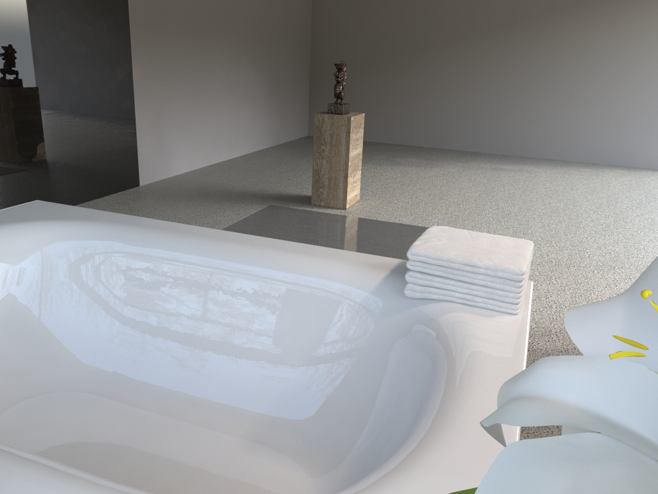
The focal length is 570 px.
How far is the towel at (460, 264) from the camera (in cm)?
165.4
